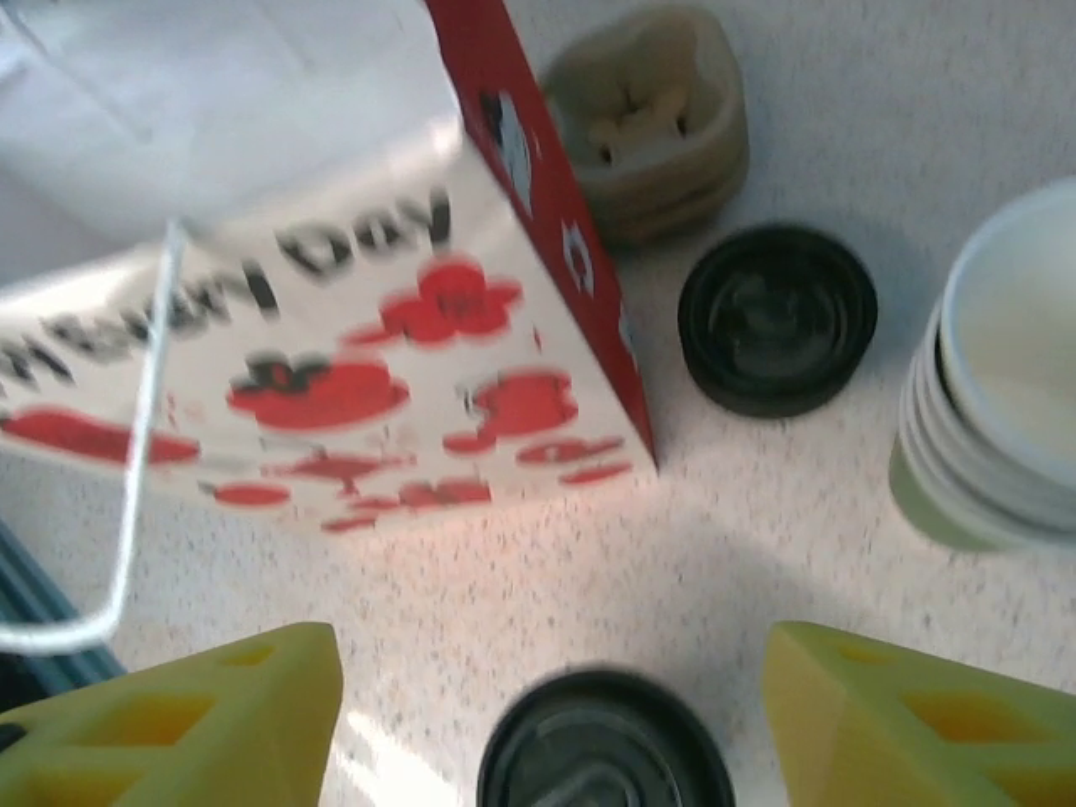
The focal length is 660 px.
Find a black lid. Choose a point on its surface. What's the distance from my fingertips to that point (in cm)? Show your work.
Where the fingertips would meet: at (550, 654), depth ≈ 9.3 cm
Black lid: at (779, 303), depth ≈ 32.8 cm
Forward = object depth − fingertip depth = 32.8 − 9.3 = 23.5 cm
Right of the fingertips ≈ 11.8 cm
Down from the fingertips ≈ -8.8 cm
Straight-line distance = √(forward² + right² + down²) = √(23.5² + 11.8² + (-8.8)²) = 27.7 cm
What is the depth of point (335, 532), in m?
0.39
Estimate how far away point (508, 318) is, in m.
0.20
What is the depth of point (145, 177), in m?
0.24
